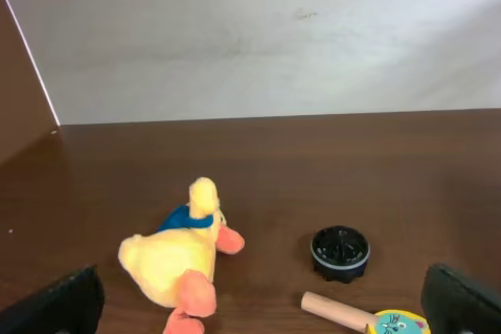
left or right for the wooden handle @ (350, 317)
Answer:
right
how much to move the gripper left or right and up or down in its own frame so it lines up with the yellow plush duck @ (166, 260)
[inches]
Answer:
3.0 left, then 4.5 down
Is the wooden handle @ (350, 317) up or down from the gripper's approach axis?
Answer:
down
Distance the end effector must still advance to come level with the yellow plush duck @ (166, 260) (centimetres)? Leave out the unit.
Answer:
13.5
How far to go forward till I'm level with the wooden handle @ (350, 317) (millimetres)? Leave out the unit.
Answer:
107
